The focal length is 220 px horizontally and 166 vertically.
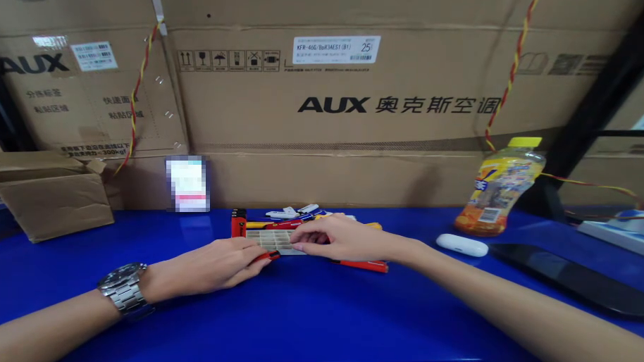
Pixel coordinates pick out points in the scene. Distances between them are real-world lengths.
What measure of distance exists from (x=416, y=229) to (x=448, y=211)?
0.172 metres

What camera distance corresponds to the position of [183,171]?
17.47 inches

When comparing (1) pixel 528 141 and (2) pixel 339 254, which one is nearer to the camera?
(2) pixel 339 254

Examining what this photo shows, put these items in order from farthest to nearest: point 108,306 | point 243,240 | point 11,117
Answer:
point 11,117, point 243,240, point 108,306

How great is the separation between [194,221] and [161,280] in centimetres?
32.2

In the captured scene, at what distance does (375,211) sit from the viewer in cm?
58.8

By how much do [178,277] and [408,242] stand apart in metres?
0.246

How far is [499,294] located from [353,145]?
0.383 m

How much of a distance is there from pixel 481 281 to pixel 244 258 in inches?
8.70

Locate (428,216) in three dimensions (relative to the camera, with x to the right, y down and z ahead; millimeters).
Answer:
(231, 111, 580)

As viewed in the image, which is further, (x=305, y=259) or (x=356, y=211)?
(x=356, y=211)

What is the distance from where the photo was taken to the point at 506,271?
1.204 feet

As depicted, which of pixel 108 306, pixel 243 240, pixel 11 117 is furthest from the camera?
pixel 11 117

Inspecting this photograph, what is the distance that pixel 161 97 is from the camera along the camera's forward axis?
0.369 meters

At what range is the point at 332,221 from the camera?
0.899 feet

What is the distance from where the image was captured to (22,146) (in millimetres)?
303

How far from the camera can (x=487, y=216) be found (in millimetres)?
471

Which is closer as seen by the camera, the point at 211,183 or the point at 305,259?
the point at 305,259

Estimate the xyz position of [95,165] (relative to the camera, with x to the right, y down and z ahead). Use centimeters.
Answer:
(-42.9, -4.6, 32.6)

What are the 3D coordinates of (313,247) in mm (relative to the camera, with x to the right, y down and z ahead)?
(-10, 110, 272)

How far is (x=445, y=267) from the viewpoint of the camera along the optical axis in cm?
23.6

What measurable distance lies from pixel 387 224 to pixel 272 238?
0.872 ft

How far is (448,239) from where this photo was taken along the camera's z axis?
0.412 metres
